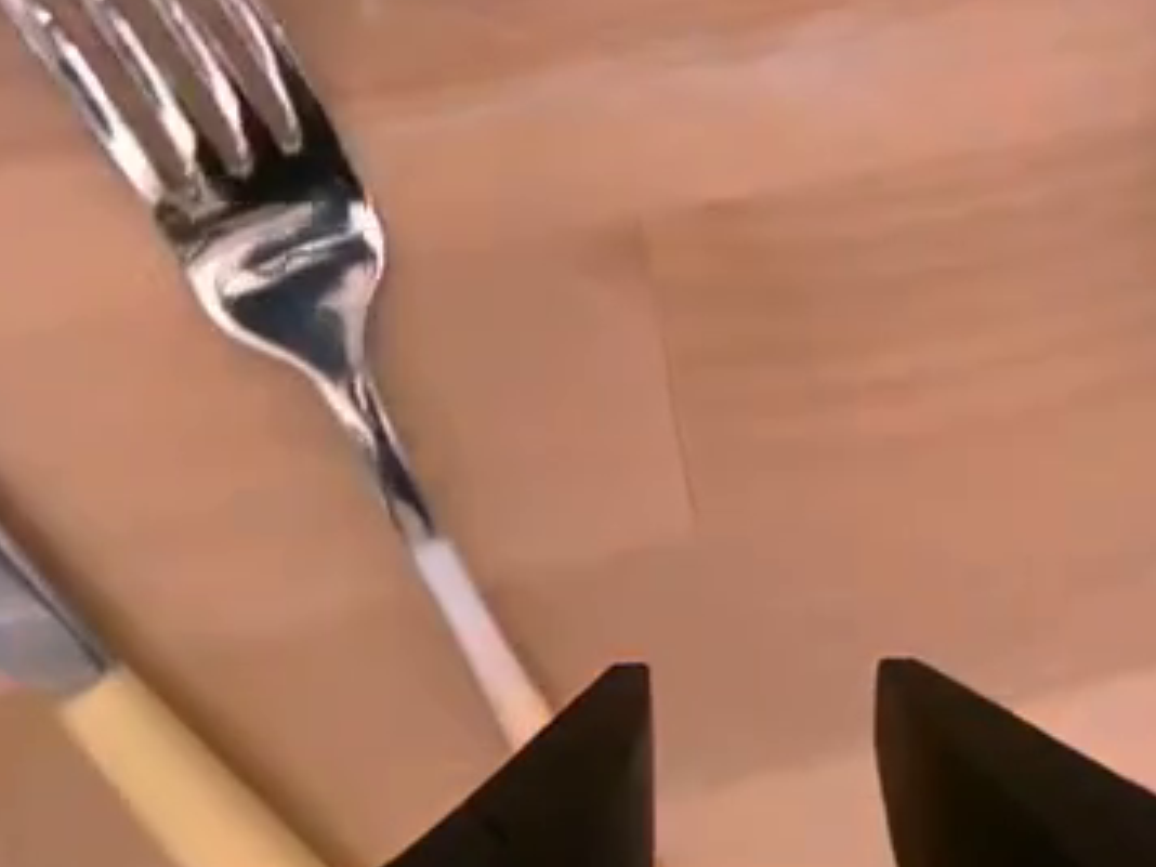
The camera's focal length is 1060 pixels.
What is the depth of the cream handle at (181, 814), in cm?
18.4
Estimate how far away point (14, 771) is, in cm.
16.6
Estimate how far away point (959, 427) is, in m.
0.172
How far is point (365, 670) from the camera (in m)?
0.170
